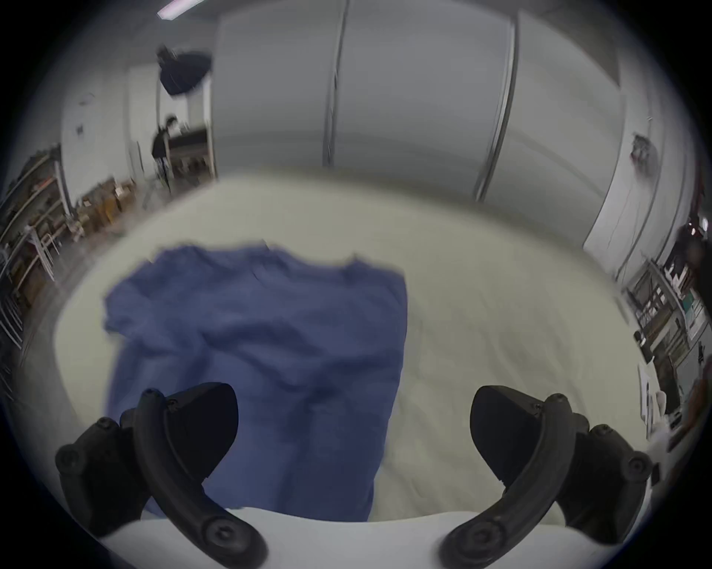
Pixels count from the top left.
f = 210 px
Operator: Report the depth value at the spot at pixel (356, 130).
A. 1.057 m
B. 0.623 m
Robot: A
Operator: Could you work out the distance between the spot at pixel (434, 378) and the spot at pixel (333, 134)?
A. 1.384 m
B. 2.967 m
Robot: A
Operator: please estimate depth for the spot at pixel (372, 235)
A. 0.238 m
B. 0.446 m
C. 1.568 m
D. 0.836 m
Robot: B
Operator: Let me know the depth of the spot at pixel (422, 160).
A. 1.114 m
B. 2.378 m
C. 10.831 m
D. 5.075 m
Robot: A
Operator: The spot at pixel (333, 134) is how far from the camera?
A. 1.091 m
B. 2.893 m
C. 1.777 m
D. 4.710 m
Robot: A
